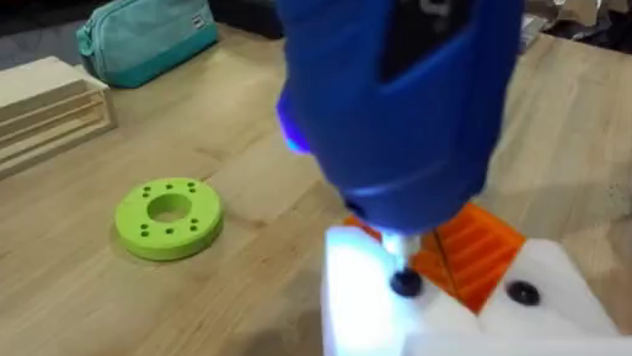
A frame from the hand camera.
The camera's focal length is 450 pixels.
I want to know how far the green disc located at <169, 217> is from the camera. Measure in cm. Approximately 39.7 cm.
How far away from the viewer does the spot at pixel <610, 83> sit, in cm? Approximately 70.8 cm.
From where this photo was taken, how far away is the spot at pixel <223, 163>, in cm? Approximately 47.0 cm.
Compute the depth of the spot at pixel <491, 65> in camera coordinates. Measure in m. Approximately 0.099 m.
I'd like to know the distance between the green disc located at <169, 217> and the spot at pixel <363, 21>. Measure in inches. Approximately 13.5 in.
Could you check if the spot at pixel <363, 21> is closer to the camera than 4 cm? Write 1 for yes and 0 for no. 0
